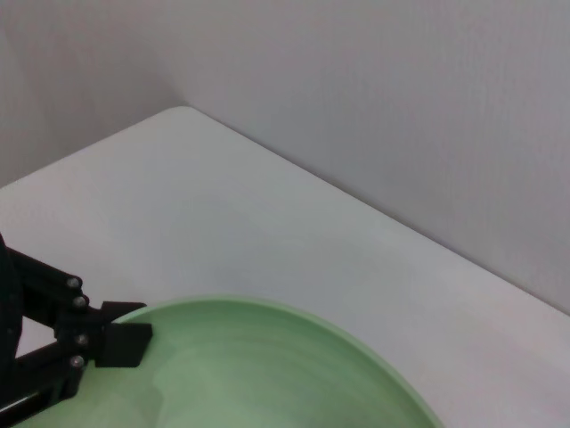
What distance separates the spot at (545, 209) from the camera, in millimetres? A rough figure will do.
396

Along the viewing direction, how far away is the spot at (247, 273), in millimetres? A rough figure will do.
478

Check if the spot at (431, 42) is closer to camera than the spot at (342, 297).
yes

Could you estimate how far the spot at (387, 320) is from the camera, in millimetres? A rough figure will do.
426

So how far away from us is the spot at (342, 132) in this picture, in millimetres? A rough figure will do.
517

